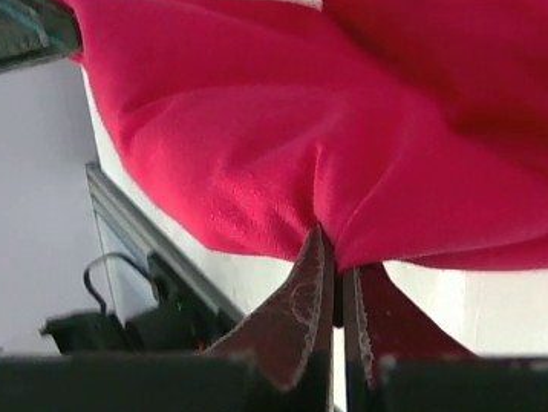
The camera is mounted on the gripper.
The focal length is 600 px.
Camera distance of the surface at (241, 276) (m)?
Close to 0.532 m.
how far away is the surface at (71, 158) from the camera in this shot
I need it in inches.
The depth is 33.2 in.
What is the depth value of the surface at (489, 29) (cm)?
Close to 20.5 cm.
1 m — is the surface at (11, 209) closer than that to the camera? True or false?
true
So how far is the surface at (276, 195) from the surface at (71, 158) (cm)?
It comes to 74.3 cm.
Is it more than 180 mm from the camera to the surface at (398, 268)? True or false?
true
